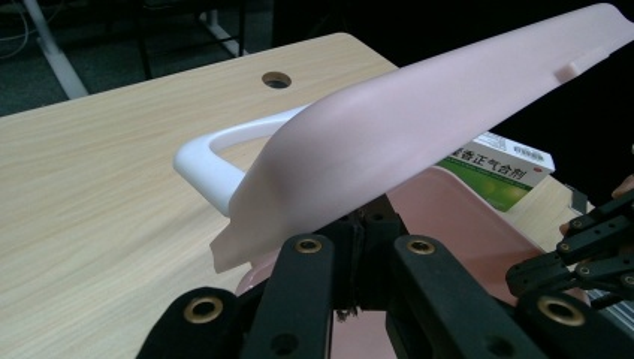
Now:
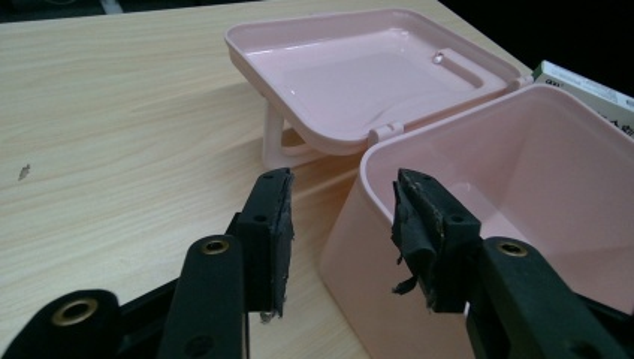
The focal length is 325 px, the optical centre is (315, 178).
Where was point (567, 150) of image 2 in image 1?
[453, 215]
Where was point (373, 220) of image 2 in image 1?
hidden
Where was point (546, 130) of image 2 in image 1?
[435, 198]
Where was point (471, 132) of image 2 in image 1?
hidden
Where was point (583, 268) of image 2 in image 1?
hidden
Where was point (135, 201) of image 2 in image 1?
[63, 313]
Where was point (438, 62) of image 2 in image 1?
hidden
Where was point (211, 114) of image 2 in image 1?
[139, 205]
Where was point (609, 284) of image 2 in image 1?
hidden
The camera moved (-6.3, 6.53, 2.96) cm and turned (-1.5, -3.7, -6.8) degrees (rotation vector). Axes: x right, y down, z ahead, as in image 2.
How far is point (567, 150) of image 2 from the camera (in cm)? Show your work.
Match in image 1: (453, 215)
Lens distortion: small
Corrected for the turn = (453, 215) rotated by (1.5, 3.7, 6.8) degrees = (473, 225)
Disparity in x = 473 - 567 = -94 px
Pixels from centre = 473 - 315 = 158 px
Depth = (focal length * move right - pixels from centre * move ahead) / disparity = (325 * (-6.3) - 158 * 2.96) / (-94) = (-2047.5 - 467.68) / (-94) = -2515.18 / (-94) = 26.8 cm
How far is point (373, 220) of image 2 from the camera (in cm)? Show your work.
Match in image 1: hidden, so can't triangulate
Depth: about 16.1 cm
